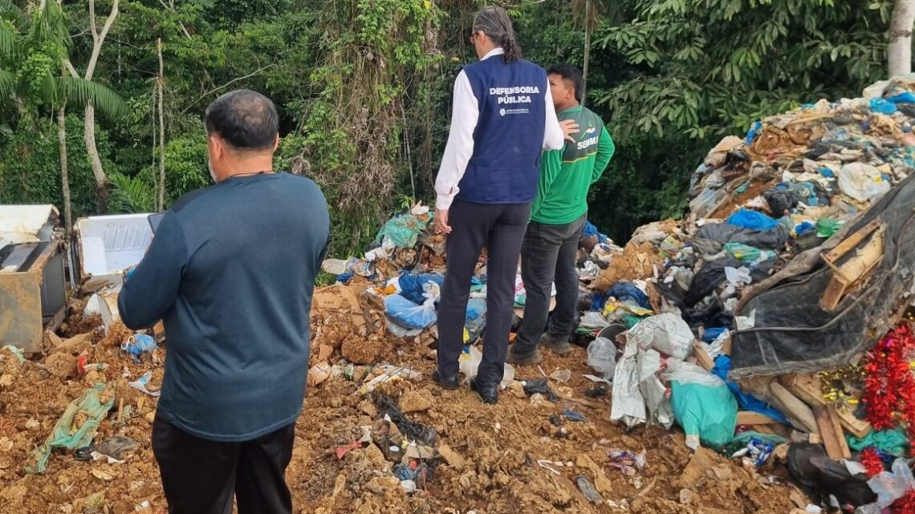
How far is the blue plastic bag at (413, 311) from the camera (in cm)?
467.2
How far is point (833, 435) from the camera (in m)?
3.295
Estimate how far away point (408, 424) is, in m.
3.473
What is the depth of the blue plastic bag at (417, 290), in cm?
525.4
